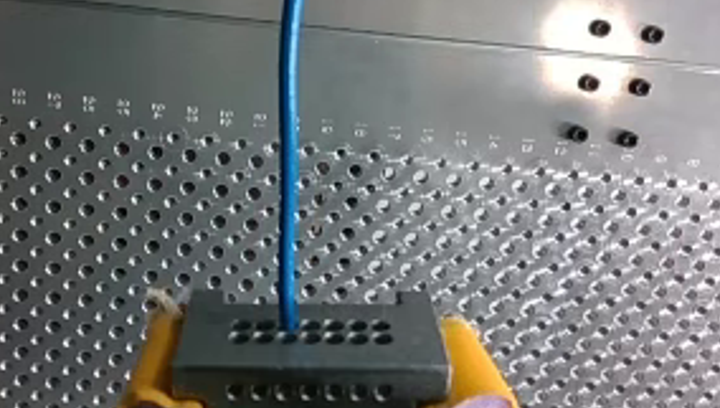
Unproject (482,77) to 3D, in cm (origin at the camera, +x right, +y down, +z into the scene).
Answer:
(7.1, -7.3, 45.0)

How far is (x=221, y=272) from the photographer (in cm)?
47.1

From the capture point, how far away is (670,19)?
1.474 feet

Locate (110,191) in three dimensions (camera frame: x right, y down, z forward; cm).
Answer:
(-15.0, -0.8, 45.0)

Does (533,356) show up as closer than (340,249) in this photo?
No

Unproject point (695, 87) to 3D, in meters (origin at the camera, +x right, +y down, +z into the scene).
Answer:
(0.193, -0.067, 0.462)

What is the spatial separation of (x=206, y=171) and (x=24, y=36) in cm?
12.7

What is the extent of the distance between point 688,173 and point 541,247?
95mm

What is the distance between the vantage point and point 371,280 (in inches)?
18.92

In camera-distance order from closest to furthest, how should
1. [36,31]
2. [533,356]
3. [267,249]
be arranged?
[36,31], [267,249], [533,356]

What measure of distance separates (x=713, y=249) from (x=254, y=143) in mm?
291

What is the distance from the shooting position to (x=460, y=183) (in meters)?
0.467

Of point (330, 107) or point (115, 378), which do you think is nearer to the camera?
point (330, 107)

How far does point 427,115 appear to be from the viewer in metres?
0.453

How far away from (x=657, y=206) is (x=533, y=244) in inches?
3.03

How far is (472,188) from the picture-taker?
1.537 ft

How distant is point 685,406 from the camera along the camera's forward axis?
0.526 meters

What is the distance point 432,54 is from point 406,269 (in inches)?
5.27

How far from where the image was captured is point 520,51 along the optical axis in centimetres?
44.8

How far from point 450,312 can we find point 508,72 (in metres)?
0.154

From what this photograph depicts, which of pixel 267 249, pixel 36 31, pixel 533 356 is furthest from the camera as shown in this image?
pixel 533 356

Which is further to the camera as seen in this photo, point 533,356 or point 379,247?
point 533,356

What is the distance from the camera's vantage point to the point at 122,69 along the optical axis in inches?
16.97
